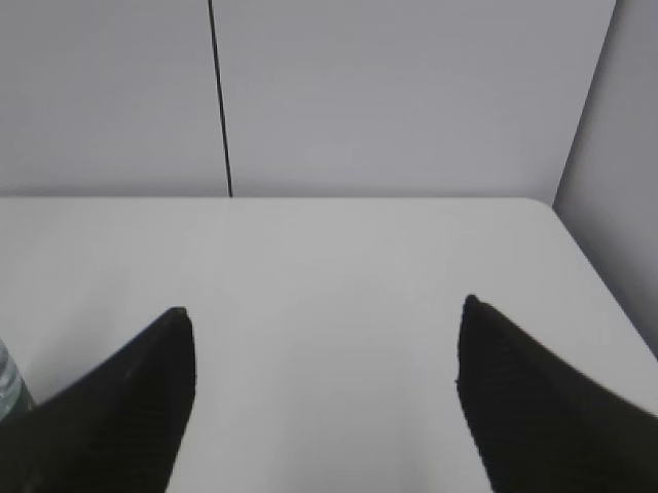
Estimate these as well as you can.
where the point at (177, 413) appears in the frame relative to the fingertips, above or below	Below.
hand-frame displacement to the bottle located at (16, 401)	Left 158 mm; down 117 mm; forward 107 mm.
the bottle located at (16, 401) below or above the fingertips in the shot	Below.
